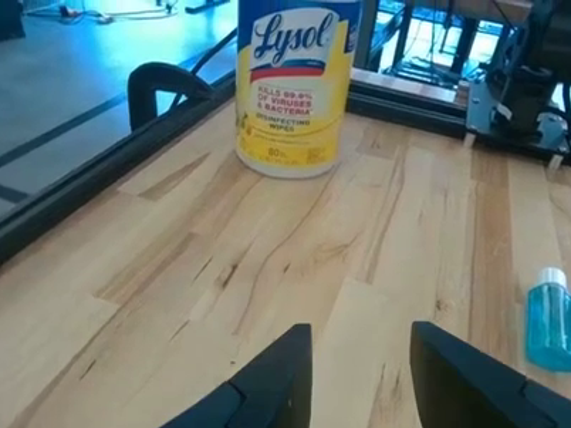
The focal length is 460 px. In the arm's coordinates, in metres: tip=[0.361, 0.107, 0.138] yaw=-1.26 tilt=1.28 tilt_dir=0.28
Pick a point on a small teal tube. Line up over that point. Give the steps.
Small teal tube: at (553, 333)
Where the gripper would land: below the picture
Offset right in the picture ≈ 0.160 m
Offset up in the picture ≈ 0.143 m
Picture right, in the arm's axes = (cos(yaw), sin(yaw)) = (cos(-1.26), sin(-1.26)) = (0.306, -0.952)
Picture up, in the arm's axes = (-sin(yaw), cos(yaw)) = (0.952, 0.306)
Move = offset right · picture right + offset up · picture up = 0.160 · (0.306, -0.952) + 0.143 · (0.952, 0.306) = (0.185, -0.109) m
Target = tip + move = (0.361, 0.107) + (0.185, -0.109) = (0.546, -0.002) m
Distance to move = √(0.185² + (-0.109)²) = 0.215 m
Lined up before the move (within 0.02 m)? 0.215 ≥ 0.02, so no
